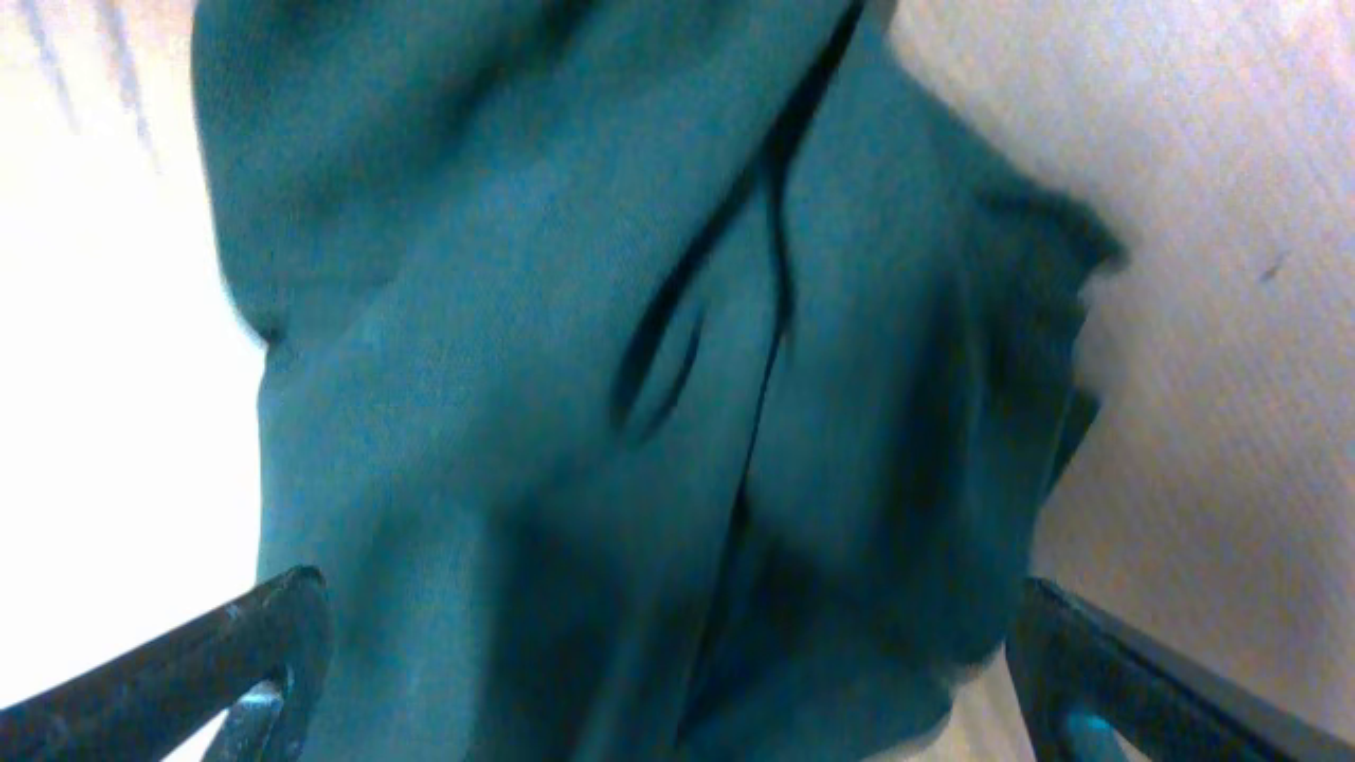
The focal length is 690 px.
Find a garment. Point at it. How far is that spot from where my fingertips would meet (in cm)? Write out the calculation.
Where the fingertips would meet: at (669, 629), depth ≈ 9.5 cm
Garment: at (689, 483), depth ≈ 13.8 cm
Ahead = object depth - fingertip depth = 13.8 - 9.5 = 4.3 cm
Right of the fingertips ≈ 0.4 cm
Down from the fingertips ≈ -1.4 cm
Straight-line distance = sqrt(ahead^2 + right^2 + down^2) = sqrt(4.3^2 + 0.4^2 + (-1.4)^2) = 4.5 cm
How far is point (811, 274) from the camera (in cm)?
14.9
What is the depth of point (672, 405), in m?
0.140
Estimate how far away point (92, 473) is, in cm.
14.9
